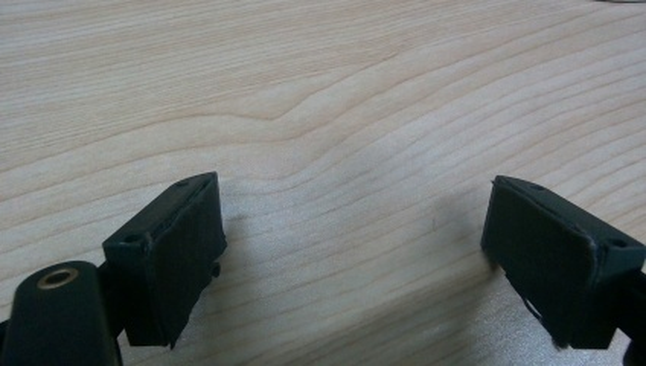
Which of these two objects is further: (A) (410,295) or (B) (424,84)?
(B) (424,84)

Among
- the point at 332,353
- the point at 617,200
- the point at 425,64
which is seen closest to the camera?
the point at 332,353

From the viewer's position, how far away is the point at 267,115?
0.131 m

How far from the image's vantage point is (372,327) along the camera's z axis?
0.316ft

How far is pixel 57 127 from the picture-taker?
126 millimetres

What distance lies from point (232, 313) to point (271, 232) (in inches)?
1.08

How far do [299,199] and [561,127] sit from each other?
0.343ft

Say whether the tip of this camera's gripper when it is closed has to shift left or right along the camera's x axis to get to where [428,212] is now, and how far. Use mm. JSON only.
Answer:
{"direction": "right", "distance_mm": 27}

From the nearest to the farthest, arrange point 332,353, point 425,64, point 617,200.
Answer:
point 332,353
point 617,200
point 425,64

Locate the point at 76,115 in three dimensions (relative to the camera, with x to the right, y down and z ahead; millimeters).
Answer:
(-97, -27, 130)

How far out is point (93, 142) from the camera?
0.406ft

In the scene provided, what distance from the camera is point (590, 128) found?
4.98 inches

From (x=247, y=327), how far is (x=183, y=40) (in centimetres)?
12.5

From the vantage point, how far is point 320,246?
0.108 meters

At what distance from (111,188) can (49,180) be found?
23 mm

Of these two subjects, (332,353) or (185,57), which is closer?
(332,353)

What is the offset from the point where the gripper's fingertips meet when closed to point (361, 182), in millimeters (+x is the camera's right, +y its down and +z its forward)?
(4, -8, 5)

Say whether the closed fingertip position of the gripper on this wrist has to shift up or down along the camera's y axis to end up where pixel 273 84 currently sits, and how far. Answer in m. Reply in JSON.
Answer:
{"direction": "up", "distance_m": 0.048}

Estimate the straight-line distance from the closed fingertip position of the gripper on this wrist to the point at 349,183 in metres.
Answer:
0.009

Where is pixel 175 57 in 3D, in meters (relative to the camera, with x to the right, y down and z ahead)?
(-0.064, -0.055, 0.144)

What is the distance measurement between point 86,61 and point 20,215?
70 millimetres

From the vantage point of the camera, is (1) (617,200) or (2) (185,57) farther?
(2) (185,57)

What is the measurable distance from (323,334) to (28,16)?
192mm

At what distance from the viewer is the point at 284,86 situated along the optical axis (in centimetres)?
13.7

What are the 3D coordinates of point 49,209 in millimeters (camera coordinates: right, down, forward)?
(-94, 9, 113)

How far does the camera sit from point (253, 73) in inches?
5.51

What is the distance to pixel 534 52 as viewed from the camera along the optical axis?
0.146 m
